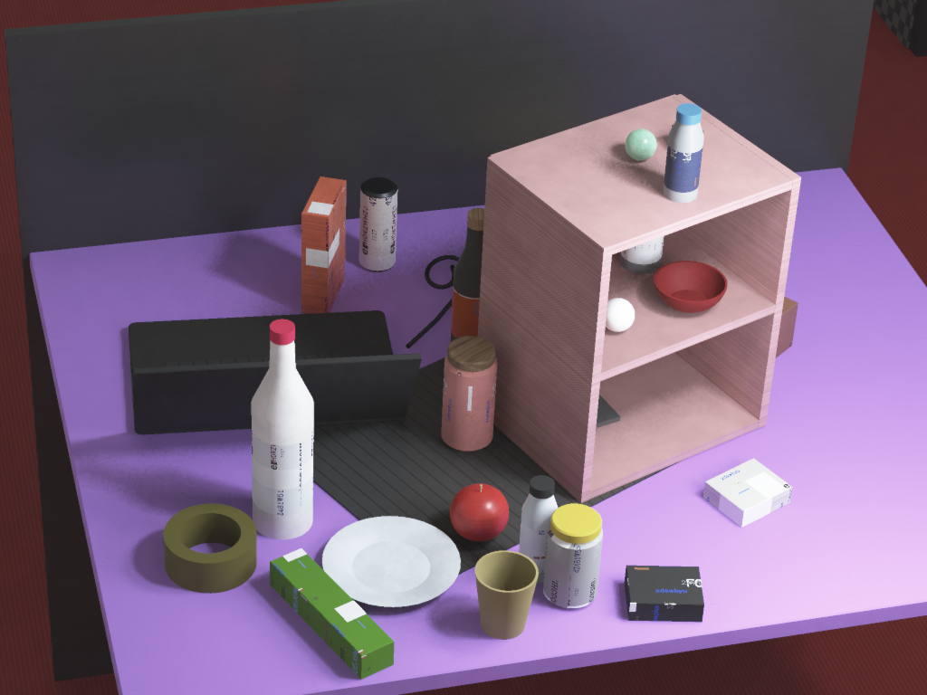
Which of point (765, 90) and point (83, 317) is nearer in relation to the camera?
point (83, 317)

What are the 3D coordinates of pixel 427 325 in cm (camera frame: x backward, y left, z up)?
(-346.5, 5.0, 3.1)

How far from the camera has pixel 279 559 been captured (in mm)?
2997

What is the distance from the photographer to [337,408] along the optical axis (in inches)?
127.01

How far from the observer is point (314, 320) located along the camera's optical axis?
3.448m

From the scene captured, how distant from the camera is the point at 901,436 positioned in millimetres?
3312

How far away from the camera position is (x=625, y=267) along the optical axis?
3242 millimetres

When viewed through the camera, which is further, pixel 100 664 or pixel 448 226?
pixel 100 664

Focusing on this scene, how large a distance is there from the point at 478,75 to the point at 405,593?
3.030ft

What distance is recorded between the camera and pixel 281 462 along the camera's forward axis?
301.5 centimetres

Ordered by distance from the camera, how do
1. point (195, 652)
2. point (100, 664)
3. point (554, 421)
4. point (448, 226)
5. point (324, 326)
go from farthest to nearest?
1. point (100, 664)
2. point (448, 226)
3. point (324, 326)
4. point (554, 421)
5. point (195, 652)

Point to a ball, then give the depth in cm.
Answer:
(619, 315), 309.8 cm

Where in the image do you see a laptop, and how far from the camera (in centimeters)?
(238, 384), 310.2 centimeters

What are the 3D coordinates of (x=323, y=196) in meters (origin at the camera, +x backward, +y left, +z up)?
(-3.424, 0.194, 0.209)

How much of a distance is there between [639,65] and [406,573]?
99.4cm

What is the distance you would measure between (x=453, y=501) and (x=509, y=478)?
5.62 inches

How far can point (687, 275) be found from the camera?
3.206m

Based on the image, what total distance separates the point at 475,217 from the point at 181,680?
30.34 inches

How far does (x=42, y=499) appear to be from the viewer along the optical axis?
3.850m
